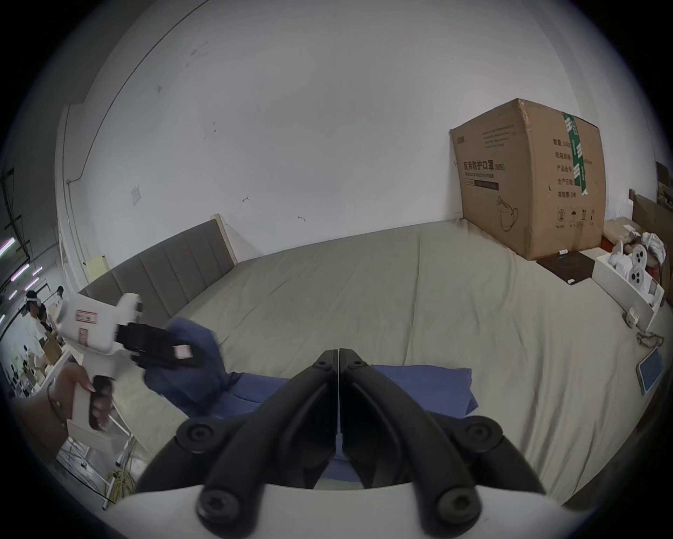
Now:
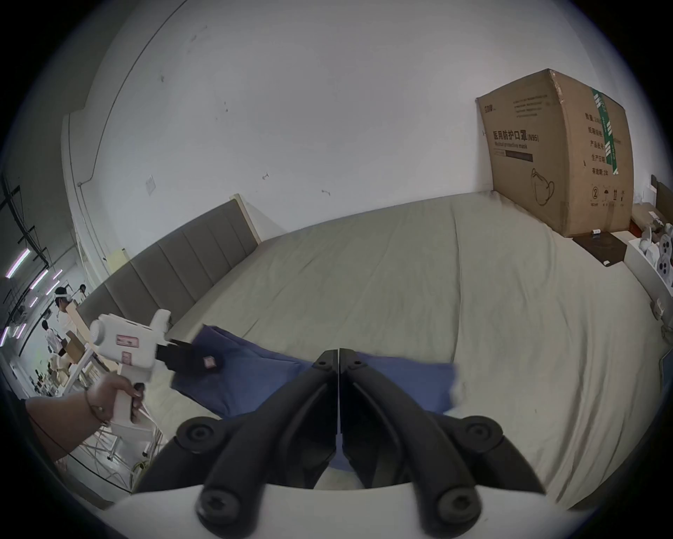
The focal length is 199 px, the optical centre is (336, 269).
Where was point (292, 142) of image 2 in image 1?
[272, 168]
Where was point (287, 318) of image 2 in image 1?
[255, 336]
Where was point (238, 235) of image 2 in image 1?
[215, 255]
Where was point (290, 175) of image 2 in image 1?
[269, 199]
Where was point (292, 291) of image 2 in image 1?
[261, 311]
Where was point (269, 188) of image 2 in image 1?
[248, 211]
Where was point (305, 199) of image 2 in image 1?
[282, 223]
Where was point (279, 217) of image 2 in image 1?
[256, 239]
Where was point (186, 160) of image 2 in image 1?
[172, 175]
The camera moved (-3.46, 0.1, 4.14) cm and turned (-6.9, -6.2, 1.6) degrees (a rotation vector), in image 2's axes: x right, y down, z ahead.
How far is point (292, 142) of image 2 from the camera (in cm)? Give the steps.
Match in image 1: (272, 168)
Lens distortion: too large to triangulate
Depth by eye ≈ 94.7 cm
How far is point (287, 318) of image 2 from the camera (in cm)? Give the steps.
Match in image 1: (255, 336)
Lens distortion: too large to triangulate
Depth by eye ≈ 47.1 cm
